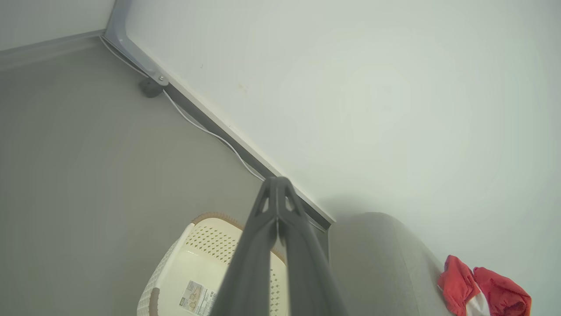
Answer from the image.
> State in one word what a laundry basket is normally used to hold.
Clothes
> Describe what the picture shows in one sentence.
A gripper points down toward a cream plastic basket on a grey floor, beside a white wall with a thin white cable along its base and a rounded grey object with red and white fabric near it.
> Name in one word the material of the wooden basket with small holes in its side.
Plastic
> Distance, the point located at x=381, y=263 to the basket located at x=206, y=237 in cm?
about 48.2 cm
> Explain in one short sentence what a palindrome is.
A palindrome is a word or phrase that reads the same forwards and backwards.
